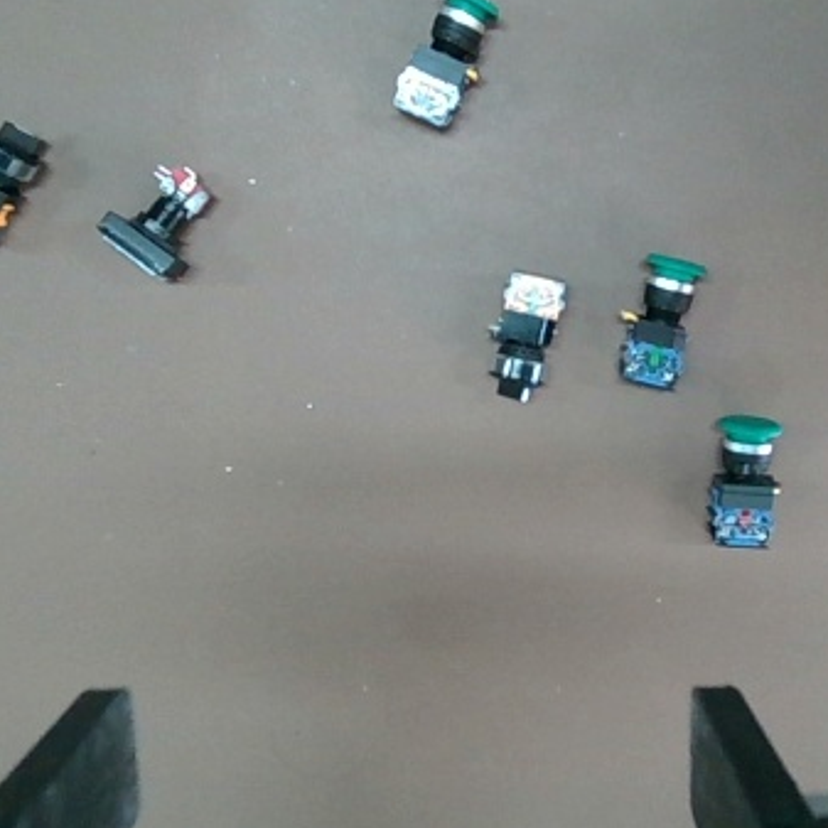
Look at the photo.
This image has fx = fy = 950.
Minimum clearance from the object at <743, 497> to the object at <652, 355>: 38 millimeters
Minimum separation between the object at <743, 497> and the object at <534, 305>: 110 millimeters
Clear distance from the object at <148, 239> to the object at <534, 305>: 187 millimeters
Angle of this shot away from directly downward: 11 deg
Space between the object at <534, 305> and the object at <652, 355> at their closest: 39 millimeters
